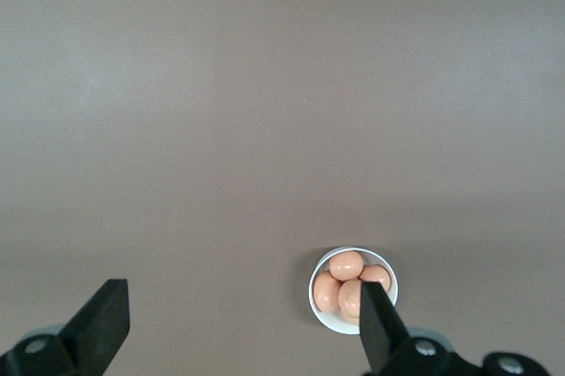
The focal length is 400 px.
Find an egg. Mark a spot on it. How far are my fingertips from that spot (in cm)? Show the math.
Where the fingertips would meet: at (247, 289), depth ≈ 16.4 cm
Egg: at (347, 264), depth ≈ 51.9 cm
Ahead = object depth - fingertip depth = 51.9 - 16.4 = 35.5 cm
Right of the fingertips ≈ 10.7 cm
Down from the fingertips ≈ 9.6 cm
Straight-line distance = √(ahead² + right² + down²) = √(35.5² + 10.7² + 9.6²) = 38.3 cm
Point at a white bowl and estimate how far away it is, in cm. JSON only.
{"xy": [330, 320], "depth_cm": 52.9}
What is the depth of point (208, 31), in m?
0.54
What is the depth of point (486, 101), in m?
0.55
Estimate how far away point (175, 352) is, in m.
0.57
